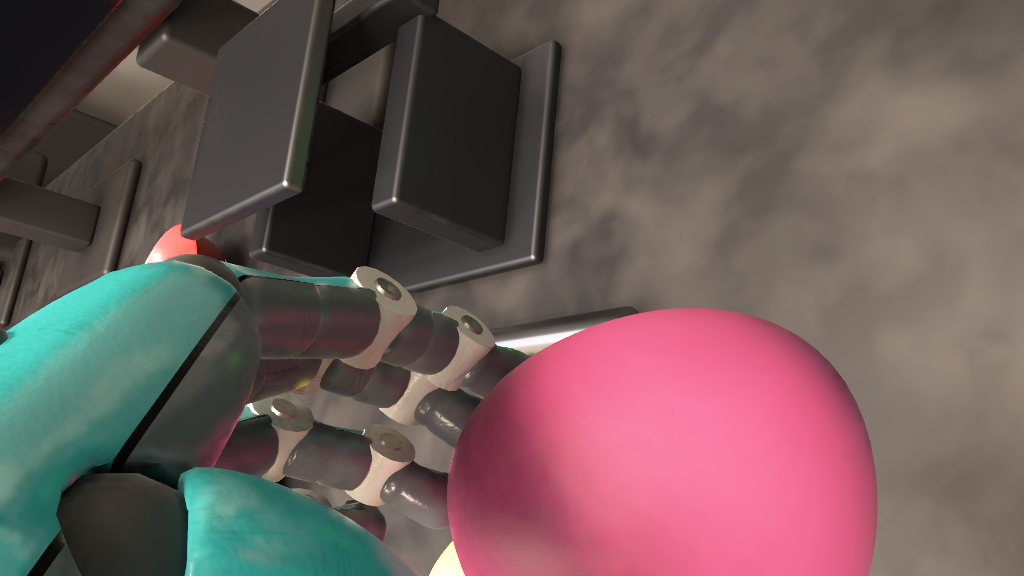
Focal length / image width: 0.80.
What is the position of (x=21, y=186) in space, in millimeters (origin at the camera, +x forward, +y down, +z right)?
(884, -110, -529)

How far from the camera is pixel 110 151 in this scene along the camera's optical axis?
1042 millimetres

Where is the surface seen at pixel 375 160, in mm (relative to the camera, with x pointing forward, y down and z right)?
(500, -78, -83)

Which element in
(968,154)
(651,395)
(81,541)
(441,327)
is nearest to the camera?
(81,541)

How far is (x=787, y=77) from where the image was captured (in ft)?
1.03

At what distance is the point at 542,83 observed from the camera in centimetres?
41.1

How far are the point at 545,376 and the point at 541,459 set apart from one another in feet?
0.04

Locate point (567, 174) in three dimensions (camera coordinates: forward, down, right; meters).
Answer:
(0.391, -0.054, 0.026)

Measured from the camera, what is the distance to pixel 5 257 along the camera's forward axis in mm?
1250

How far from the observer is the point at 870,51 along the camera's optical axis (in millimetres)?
290

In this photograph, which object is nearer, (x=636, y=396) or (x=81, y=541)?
(x=81, y=541)

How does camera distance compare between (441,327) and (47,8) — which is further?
(47,8)

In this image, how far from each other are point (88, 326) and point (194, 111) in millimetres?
841

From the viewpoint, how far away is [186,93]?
0.87 meters

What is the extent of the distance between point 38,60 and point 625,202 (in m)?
0.41

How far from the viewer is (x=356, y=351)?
0.11 meters

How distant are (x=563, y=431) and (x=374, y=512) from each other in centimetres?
4.7

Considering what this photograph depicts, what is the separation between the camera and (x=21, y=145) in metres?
0.68

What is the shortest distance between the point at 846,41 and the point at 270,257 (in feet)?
1.00

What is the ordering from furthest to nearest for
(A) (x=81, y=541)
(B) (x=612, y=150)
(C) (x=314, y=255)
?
(C) (x=314, y=255) → (B) (x=612, y=150) → (A) (x=81, y=541)

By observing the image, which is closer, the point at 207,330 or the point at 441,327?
the point at 207,330

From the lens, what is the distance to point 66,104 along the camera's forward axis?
60.2 cm

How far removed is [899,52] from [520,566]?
254 millimetres
